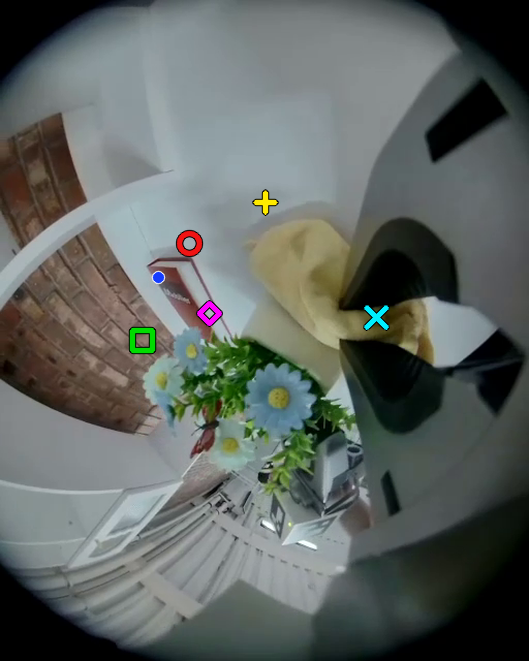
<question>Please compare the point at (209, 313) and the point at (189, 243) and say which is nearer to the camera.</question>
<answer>The point at (189, 243)</answer>
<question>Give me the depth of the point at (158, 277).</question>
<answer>0.309 meters</answer>
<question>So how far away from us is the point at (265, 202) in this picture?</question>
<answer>0.122 meters</answer>
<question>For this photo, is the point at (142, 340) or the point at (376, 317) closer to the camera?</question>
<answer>The point at (376, 317)</answer>
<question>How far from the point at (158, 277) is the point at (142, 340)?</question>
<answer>0.301 meters</answer>
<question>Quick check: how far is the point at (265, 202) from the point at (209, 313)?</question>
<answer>0.246 meters</answer>
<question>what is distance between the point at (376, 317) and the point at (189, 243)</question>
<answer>0.271 meters</answer>
